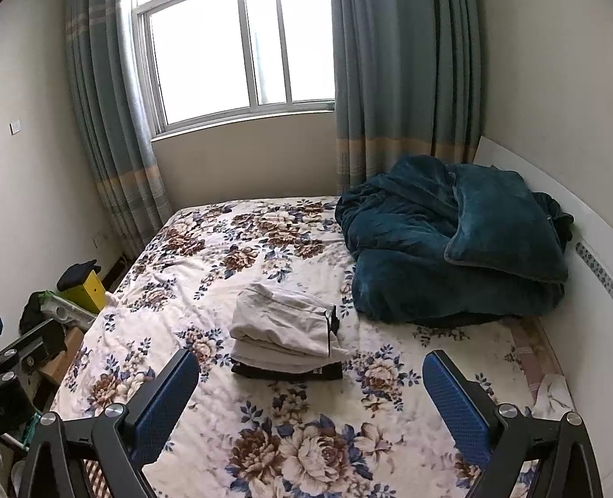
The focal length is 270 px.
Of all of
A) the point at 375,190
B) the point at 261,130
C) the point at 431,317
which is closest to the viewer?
the point at 431,317

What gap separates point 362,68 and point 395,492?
5.709 ft

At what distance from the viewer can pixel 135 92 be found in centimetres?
133.8

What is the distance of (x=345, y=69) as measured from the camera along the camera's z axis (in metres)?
1.255

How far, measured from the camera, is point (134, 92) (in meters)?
1.332

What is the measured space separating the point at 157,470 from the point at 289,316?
58.3cm

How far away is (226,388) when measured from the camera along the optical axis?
0.681 metres

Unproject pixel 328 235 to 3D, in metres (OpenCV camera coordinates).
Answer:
(0.099, -0.064, 1.262)

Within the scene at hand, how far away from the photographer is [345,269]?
3.480ft

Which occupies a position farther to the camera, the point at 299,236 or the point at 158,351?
the point at 299,236

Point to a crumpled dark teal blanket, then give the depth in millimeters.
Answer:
[450,248], 722 millimeters

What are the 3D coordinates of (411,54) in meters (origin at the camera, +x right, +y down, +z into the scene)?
(0.569, -1.104, 1.165)

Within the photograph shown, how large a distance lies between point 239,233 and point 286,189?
57.8 centimetres

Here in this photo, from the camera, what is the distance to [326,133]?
1.564 meters

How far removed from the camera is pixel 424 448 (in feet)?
1.565

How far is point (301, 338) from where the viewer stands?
2.182ft

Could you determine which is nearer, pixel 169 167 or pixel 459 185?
pixel 459 185

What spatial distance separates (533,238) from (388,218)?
501 mm
